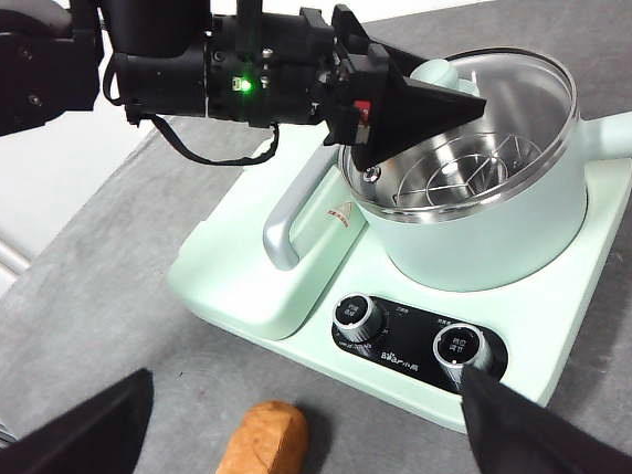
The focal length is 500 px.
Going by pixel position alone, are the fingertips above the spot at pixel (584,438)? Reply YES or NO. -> YES
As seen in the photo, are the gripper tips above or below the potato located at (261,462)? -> above
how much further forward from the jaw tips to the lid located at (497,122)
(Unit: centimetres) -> 26.5cm
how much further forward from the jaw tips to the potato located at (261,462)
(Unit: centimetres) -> 18.4cm
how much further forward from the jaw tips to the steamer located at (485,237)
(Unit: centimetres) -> 19.5cm
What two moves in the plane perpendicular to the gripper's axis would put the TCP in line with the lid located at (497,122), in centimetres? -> right by 13.6cm, up by 3.7cm
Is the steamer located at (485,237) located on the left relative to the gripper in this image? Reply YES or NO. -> NO
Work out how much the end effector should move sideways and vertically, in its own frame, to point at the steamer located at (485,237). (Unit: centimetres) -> right by 11.2cm, down by 2.6cm
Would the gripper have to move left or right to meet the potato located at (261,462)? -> left
